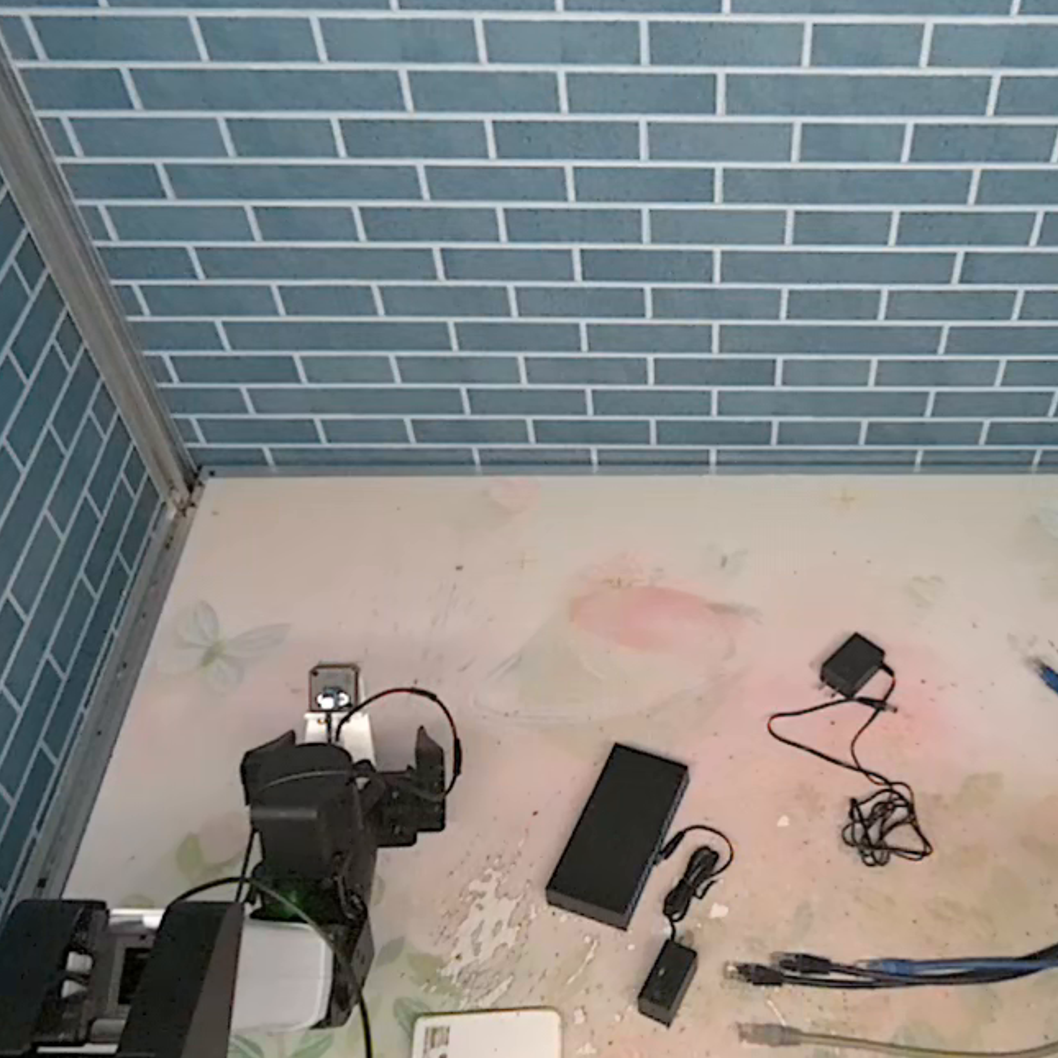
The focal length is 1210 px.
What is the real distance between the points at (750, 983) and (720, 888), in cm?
7.9
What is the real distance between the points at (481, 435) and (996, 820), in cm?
64.3
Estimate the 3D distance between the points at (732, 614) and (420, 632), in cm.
29.0
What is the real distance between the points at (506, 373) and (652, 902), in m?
0.544
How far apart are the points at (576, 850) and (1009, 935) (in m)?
0.342
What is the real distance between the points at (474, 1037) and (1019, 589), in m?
0.642
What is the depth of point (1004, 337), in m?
1.150
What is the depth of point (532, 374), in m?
1.192
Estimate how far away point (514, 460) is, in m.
1.281
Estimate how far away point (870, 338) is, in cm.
115.0
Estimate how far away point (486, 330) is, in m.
1.145
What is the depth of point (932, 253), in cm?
107.9
